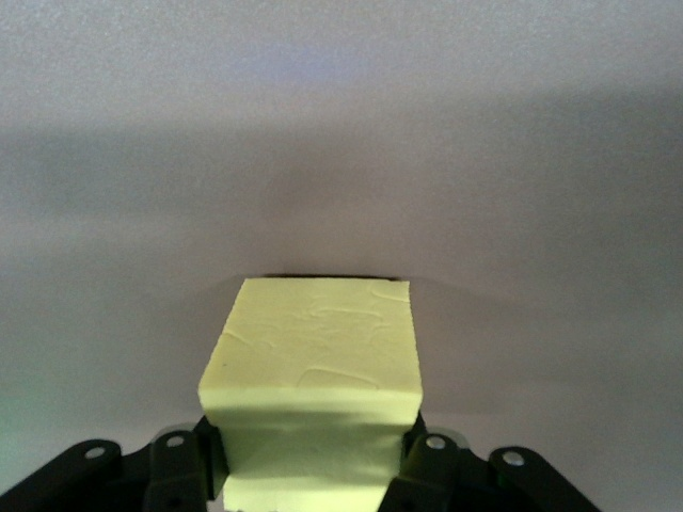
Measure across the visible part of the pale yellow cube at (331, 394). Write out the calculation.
Physical span ≈ 6.2 cm
Edge pixels: (200, 394), (422, 394)
Span in the image = 422 - 200 = 222 px
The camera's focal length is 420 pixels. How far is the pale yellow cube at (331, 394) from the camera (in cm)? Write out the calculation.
Distance from the camera = focal length · physical span / span in the image = 420 · 6.2 / 222 = 11.7 cm
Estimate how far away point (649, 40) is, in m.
0.125
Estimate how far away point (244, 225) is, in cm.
16.0
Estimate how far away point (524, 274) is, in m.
0.162
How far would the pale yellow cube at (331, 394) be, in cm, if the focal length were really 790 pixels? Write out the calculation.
Distance from the camera = focal length · physical span / span in the image = 790 · 6.2 / 222 = 22.1 cm
